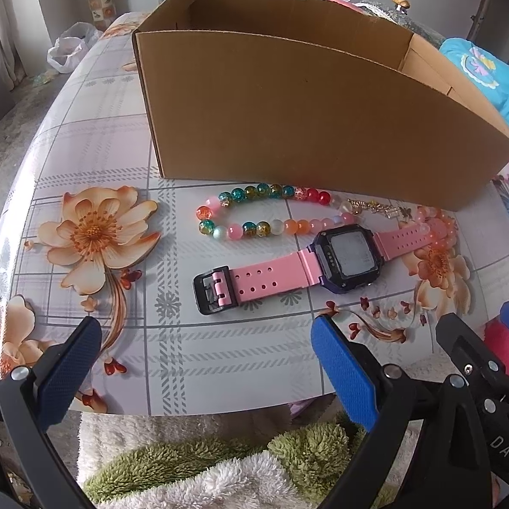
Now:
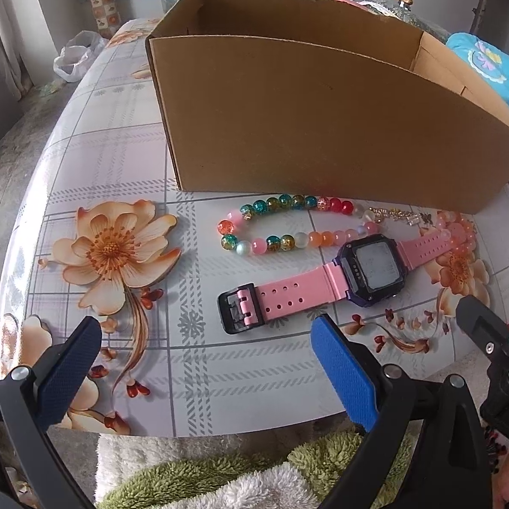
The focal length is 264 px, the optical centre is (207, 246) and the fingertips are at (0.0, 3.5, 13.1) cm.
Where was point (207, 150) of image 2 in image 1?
[186, 139]
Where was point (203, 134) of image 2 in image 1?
[182, 123]
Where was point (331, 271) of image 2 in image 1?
[305, 257]
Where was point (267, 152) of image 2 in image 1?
[243, 141]
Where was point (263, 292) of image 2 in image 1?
[238, 275]
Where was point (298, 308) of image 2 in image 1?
[271, 291]
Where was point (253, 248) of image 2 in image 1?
[229, 233]
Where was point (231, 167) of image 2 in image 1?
[210, 155]
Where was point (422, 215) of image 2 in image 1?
[401, 209]
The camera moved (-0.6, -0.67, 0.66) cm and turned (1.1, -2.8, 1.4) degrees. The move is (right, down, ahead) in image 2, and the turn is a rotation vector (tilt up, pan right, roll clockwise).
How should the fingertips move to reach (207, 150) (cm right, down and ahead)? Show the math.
In image 1: (186, 139)
Lens distortion: small
Corrected for the turn = (186, 139) rotated by (-1.1, 2.8, -1.4) degrees = (197, 146)
Shift in x = 197 − 207 = -10 px
Pixels from centre = 197 − 207 = -10 px
Depth = (focal length × move right − pixels from centre × move ahead) ÷ shift = (264 × (-0.6) − (-10) × 0.66) ÷ (-10) = (-158.4 − (-6.6)) ÷ (-10) = -151.8 ÷ (-10) = 15.2 cm
Right of the camera ≈ 0.0 cm
Down from the camera ≈ -5.7 cm
From the fingertips = (right, down, depth) − fingertips = (0.0, -5.7, 15.2) − (0.0, 3.5, 13.1) = (0.0, -9.2, 2.1) cm
Would the fingertips close on that exact spot? no
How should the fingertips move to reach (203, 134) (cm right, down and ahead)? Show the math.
In image 1: (182, 123)
Lens distortion: large, but it has little effect on this depth
Corrected for the turn = (182, 123) rotated by (-1.1, 2.8, -1.4) degrees = (192, 130)
Shift in x = 192 − 203 = -11 px
Pixels from centre = 192 − 207 = -15 px
Depth = (focal length × move right − pixels from centre × move ahead) ÷ shift = (264 × (-0.6) − (-15) × 0.66) ÷ (-11) = (-158.4 − (-9.9)) ÷ (-11) = -148.5 ÷ (-11) = 13.5 cm
Right of the camera ≈ -0.2 cm
Down from the camera ≈ -6.1 cm
From the fingertips = (right, down, depth) − fingertips = (-0.2, -6.1, 13.5) − (0.0, 3.5, 13.1) = (-0.2, -9.6, 0.4) cm
Would the fingertips close on that exact spot? no
